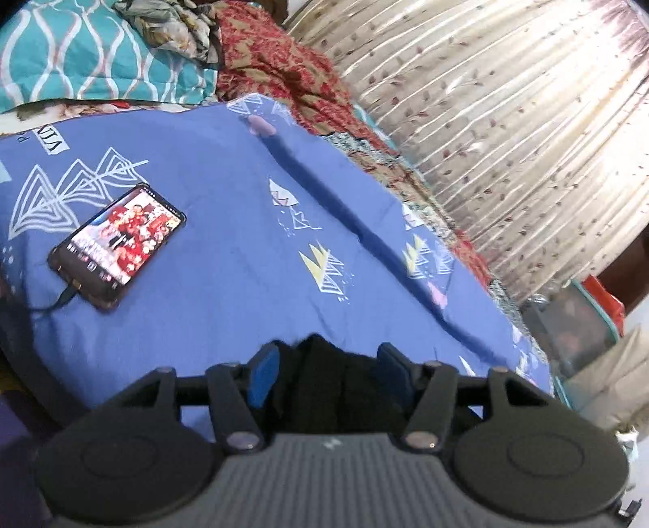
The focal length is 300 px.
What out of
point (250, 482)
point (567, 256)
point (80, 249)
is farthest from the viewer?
point (567, 256)

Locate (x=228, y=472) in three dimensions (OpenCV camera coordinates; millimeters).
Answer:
(-21, 37, 48)

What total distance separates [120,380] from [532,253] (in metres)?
1.74

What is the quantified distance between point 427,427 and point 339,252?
0.50 metres

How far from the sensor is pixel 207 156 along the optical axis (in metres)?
0.42

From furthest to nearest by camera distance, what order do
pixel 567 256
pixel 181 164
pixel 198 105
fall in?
pixel 567 256
pixel 198 105
pixel 181 164

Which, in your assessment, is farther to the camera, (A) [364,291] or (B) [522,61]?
(B) [522,61]

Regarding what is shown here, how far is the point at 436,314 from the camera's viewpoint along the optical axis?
0.71 metres

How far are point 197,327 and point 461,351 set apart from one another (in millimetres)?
665

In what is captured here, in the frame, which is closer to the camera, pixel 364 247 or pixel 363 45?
pixel 364 247

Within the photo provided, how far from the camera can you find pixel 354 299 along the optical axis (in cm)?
49.0

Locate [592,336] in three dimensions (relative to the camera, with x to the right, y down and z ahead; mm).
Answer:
(1184, 254, 998)

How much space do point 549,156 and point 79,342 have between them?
1.71 m

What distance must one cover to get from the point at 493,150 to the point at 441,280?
2.923ft

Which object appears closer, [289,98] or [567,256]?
[289,98]

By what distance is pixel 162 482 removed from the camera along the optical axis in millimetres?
41

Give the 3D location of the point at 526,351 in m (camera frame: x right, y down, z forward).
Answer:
(0.682, 0.249, 0.900)

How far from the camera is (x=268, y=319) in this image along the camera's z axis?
31.1cm

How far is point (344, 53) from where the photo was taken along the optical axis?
1105mm

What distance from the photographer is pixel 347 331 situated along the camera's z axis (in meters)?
0.41

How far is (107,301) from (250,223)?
242 millimetres

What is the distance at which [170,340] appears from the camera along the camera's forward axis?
21.4 centimetres

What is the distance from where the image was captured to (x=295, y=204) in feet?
1.81
